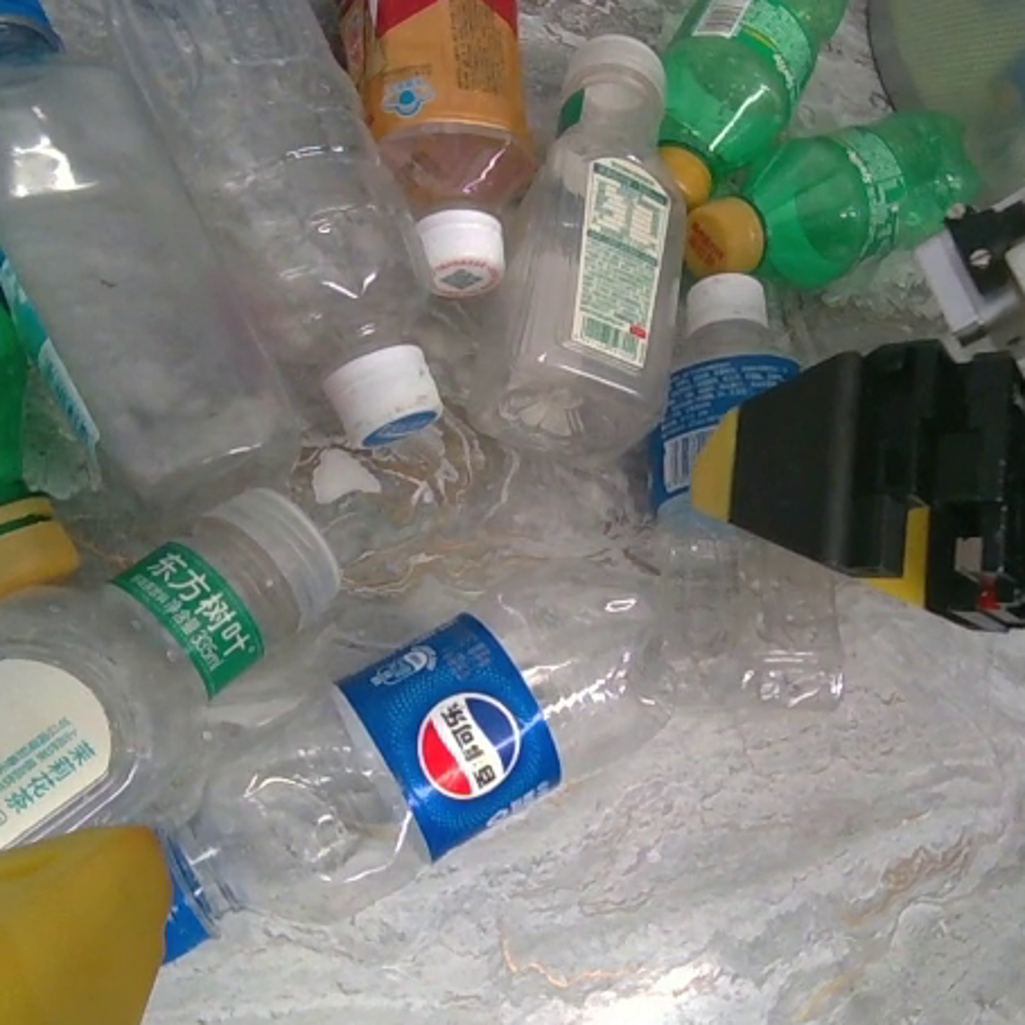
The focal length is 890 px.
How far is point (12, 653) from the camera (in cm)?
18.7
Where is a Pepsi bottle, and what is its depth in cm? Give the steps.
Pixel: (524, 696)
Opposite edges: (347, 675), (449, 851)
Apparent span = √((449 - 347)² + (851 - 675)²) = 203 px
Real span ≈ 5.2 cm
Depth = focal length × real span / apparent span = 890 × 5.2 / 203 = 22.8 cm
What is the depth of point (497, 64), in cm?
29.1
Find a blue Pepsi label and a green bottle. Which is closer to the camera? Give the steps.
Blue Pepsi label: pixel (450, 710), depth ≈ 22.6 cm
Green bottle: pixel (840, 199), depth ≈ 35.3 cm
Comparison: 22.6 < 35.3
Closer: blue Pepsi label
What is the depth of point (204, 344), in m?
0.229
